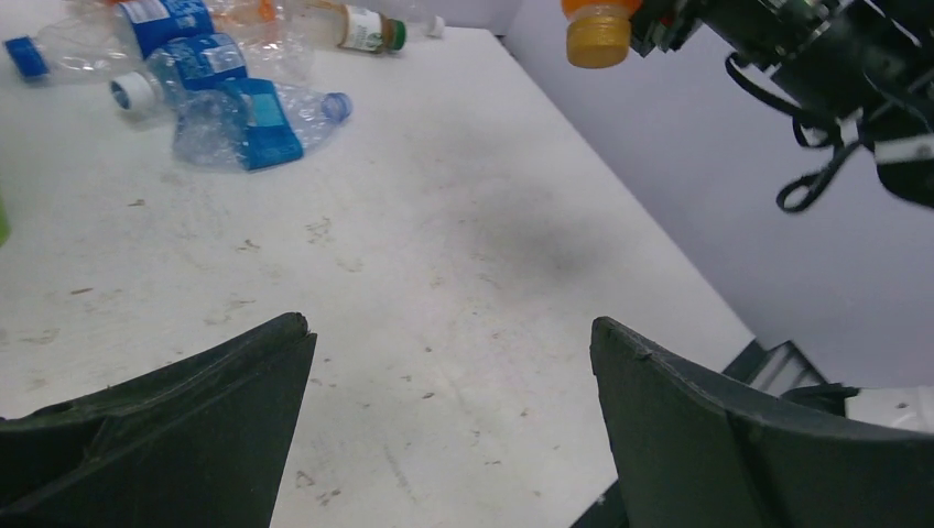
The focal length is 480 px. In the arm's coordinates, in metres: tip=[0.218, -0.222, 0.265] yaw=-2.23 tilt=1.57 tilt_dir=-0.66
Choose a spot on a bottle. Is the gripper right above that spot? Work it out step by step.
Bottle: pixel (254, 123)
Going straight down, the gripper lands at: (307, 503)
Offset right in the image ≈ -0.127 m
Offset up in the image ≈ 0.327 m
Image right, in the arm's axes = (cos(yaw), sin(yaw)) = (cos(-2.23), sin(-2.23)) = (-0.612, -0.790)
Image up, in the arm's axes = (-sin(yaw), cos(yaw)) = (0.790, -0.612)
Move = offset right · image right + offset up · image up = -0.127 · (-0.612, -0.790) + 0.327 · (0.790, -0.612) = (0.336, -0.100) m
Target = tip + move = (0.218, -0.222) + (0.336, -0.100) = (0.554, -0.322) m
Distance to move = √(0.336² + (-0.100)²) = 0.351 m
Lined up (within 0.02 m)? 0.351 ≥ 0.02, so no
